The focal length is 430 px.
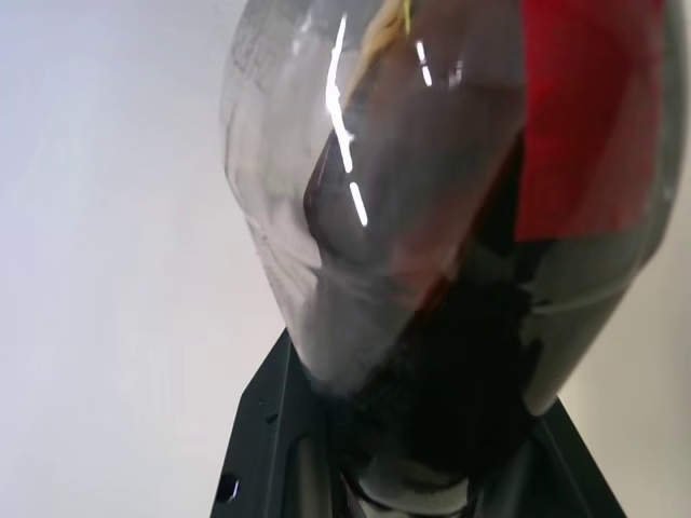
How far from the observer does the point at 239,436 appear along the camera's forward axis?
2.48 inches

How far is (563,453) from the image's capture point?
0.065 m

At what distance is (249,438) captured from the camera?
0.062 meters

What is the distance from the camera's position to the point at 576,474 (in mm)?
62

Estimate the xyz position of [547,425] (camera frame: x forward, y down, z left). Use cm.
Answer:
(7.1, 2.8, -3.4)

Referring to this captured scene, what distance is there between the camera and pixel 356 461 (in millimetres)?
67

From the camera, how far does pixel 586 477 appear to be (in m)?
0.062

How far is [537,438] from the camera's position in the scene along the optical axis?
2.71 inches

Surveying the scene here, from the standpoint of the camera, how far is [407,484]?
69mm

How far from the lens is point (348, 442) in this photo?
6.6cm
